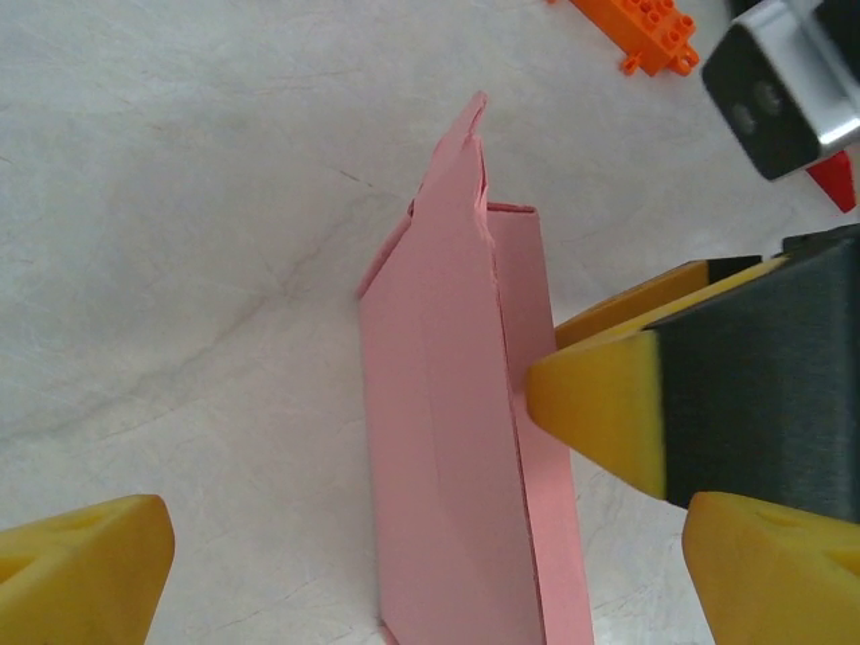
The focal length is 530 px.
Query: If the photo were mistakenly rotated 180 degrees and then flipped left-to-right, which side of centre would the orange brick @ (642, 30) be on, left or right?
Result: Right
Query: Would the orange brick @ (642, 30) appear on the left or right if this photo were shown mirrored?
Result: Left
